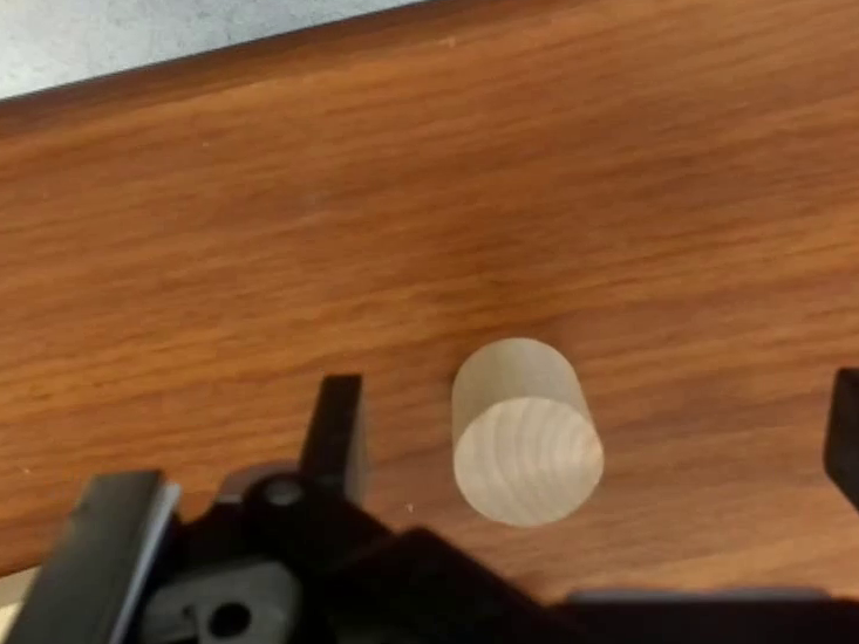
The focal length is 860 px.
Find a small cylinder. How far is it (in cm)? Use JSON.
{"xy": [527, 440], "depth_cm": 15.8}
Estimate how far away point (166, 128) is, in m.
0.18
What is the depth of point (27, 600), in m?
0.10
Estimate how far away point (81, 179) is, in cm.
18.0
